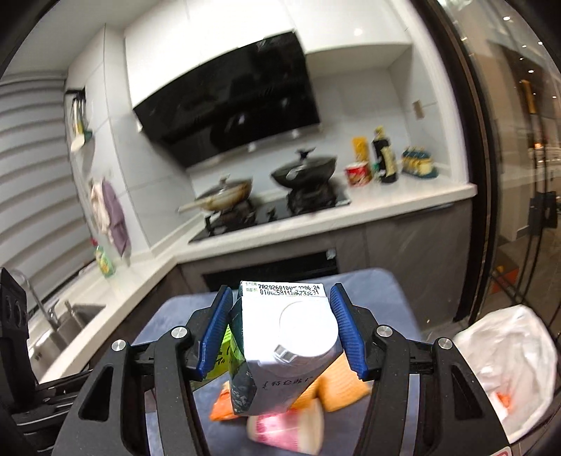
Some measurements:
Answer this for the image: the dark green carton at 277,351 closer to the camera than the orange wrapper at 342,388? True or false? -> True
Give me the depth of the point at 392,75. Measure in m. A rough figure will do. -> 0.90 meters
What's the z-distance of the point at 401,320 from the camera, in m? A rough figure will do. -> 0.33 meters
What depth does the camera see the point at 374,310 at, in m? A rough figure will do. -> 0.38 meters
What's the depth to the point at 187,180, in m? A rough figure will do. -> 1.32 meters
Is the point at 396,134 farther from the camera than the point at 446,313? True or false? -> True
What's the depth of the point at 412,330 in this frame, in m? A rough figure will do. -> 0.30 meters
